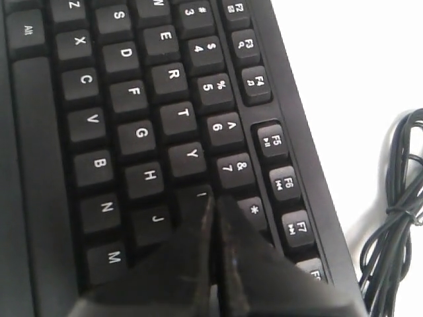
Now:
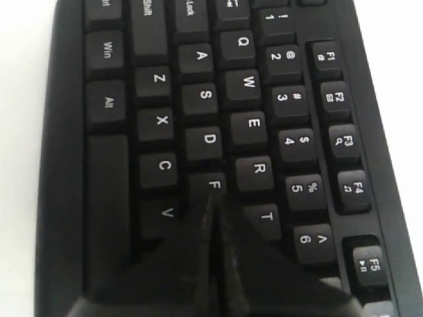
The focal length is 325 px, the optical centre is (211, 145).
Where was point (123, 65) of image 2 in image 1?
out of view
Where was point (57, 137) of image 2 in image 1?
out of view
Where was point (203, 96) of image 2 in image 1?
[118, 15]
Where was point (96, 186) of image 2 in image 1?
[24, 103]
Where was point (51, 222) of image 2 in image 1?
out of view
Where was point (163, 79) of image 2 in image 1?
[78, 4]
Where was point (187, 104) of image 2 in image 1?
[103, 24]
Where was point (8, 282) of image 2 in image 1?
out of view
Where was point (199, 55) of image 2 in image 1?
out of view
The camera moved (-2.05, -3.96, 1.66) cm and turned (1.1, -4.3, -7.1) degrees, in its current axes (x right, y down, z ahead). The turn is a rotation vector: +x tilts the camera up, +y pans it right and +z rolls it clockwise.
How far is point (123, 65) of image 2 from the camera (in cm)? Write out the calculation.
Match in image 1: out of view, so can't triangulate
Estimated depth ≈ 14.0 cm
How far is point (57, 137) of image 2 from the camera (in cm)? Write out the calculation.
Match in image 1: out of view, so can't triangulate
Estimated depth ≈ 13.4 cm
